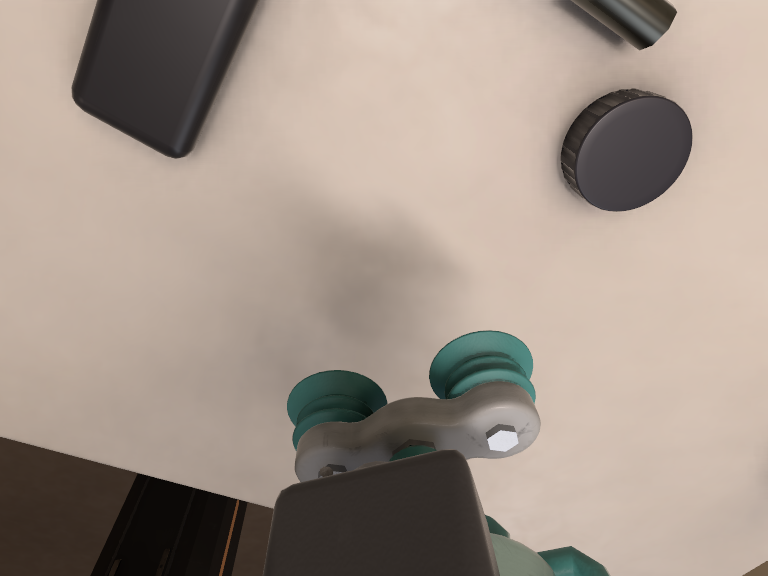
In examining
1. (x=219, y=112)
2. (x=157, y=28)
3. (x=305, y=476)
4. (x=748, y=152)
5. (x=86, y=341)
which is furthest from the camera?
(x=86, y=341)

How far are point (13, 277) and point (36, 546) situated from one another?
2067 mm

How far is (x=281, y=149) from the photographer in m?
0.22

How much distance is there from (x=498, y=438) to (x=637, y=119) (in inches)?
6.17

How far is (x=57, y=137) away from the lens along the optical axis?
8.29 inches

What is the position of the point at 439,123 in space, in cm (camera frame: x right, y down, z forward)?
(2.6, -7.6, 21.5)

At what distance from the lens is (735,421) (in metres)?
0.33

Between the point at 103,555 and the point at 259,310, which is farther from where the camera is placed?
the point at 103,555

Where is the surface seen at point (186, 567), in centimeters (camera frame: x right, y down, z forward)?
(-30.3, 42.9, 71.8)

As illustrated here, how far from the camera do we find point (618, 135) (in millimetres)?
204

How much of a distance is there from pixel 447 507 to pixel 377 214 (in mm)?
186

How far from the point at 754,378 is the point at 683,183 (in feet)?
0.55

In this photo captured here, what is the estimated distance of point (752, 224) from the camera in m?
0.25

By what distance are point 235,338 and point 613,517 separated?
0.34 meters

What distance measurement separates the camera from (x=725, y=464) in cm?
35.9

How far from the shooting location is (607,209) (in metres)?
0.22

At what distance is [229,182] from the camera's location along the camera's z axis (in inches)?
8.87

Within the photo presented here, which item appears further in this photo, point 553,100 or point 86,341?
point 86,341

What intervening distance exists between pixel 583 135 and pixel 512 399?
0.14 meters

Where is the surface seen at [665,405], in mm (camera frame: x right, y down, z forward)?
(193, 81, 321)

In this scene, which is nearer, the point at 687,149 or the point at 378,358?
the point at 687,149

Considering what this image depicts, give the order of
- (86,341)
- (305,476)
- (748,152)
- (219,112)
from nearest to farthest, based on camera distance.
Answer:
(305,476), (219,112), (748,152), (86,341)

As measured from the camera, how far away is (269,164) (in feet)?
0.73
